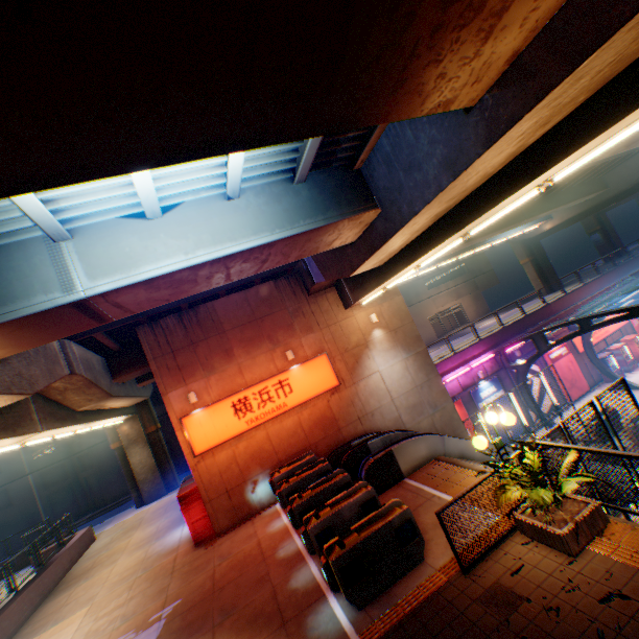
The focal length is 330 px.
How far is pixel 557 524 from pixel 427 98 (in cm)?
739

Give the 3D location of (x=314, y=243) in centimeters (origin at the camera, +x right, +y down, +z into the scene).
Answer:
(-13, -214, 941)

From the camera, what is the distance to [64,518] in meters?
19.0

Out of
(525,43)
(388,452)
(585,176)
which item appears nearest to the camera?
(525,43)

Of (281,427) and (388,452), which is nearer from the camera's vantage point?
(388,452)

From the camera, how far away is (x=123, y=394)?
55.2ft

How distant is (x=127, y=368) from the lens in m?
16.3

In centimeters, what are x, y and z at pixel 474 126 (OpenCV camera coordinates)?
(271, -337, 585)

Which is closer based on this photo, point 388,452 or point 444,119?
point 444,119

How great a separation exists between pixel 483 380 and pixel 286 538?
1781 cm

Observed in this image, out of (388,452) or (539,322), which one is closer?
(388,452)

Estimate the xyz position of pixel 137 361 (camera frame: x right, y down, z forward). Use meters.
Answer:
(-9.03, 2.08, 16.48)

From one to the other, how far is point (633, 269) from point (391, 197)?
3415 cm

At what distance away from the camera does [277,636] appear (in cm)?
672

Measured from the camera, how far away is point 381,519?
7.10 metres

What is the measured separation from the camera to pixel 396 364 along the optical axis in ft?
54.5

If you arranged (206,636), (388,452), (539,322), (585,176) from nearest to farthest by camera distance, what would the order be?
1. (206,636)
2. (388,452)
3. (539,322)
4. (585,176)

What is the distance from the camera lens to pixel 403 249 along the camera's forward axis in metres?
11.0

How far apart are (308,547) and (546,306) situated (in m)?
26.3

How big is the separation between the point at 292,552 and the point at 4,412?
9.17 m

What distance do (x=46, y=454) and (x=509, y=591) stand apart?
4117cm

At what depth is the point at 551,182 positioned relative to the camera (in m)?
7.09

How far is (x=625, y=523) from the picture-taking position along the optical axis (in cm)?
582
